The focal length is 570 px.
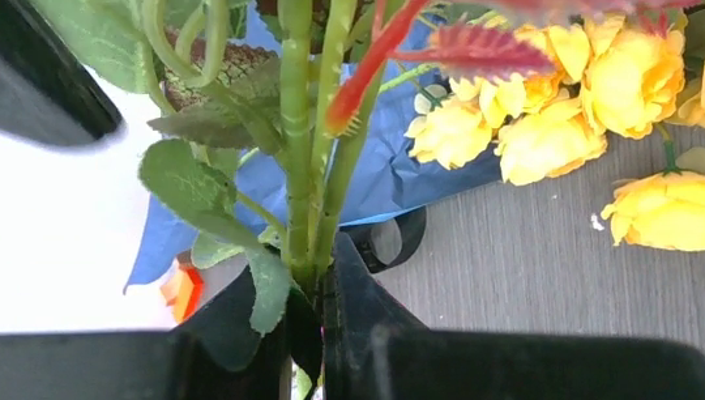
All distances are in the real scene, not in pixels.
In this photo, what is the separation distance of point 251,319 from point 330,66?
4.0 centimetres

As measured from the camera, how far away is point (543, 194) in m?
0.343

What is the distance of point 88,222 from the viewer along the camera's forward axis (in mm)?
651

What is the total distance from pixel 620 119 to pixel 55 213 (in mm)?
592

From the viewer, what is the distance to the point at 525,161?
29.6 cm

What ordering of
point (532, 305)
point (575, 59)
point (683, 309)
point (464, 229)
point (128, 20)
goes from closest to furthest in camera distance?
1. point (128, 20)
2. point (575, 59)
3. point (683, 309)
4. point (532, 305)
5. point (464, 229)

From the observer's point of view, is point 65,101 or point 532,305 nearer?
point 65,101

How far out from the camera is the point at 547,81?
0.281m

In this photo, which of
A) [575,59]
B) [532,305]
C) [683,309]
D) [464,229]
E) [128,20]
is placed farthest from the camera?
[464,229]

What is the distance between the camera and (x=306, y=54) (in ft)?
0.254

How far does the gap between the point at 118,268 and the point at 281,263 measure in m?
0.628

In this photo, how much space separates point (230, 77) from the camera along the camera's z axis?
0.081 meters

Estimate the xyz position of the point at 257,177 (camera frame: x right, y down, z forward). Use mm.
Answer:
(-82, -20, 480)

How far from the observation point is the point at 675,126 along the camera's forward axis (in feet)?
0.936

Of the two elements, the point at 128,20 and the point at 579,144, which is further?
the point at 579,144

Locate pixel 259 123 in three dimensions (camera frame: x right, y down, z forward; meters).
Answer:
(-0.014, -0.012, 0.085)

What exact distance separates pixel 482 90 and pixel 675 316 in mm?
150

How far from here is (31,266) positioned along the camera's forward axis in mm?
609

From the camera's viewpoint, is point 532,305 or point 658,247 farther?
point 532,305

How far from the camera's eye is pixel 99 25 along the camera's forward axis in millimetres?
76

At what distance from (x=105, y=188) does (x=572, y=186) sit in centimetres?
54.1

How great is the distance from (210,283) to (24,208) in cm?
22.4

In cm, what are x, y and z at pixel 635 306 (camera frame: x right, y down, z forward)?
(14.9, 5.6, 31.1)
